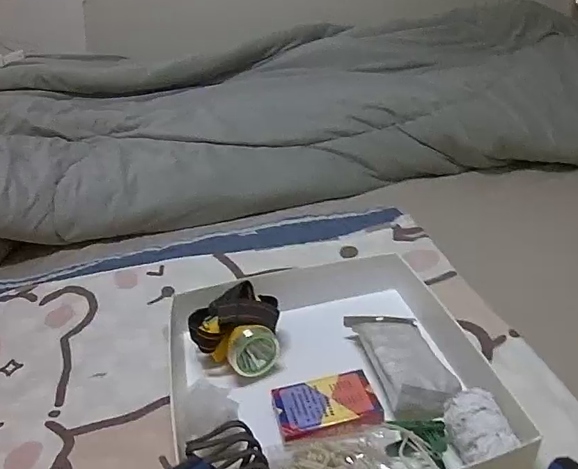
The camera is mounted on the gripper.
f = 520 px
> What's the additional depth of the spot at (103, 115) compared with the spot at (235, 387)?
460mm
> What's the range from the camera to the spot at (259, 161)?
886mm
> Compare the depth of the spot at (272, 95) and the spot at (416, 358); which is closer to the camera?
the spot at (416, 358)
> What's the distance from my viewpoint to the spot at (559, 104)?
978mm
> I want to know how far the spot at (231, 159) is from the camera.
883mm
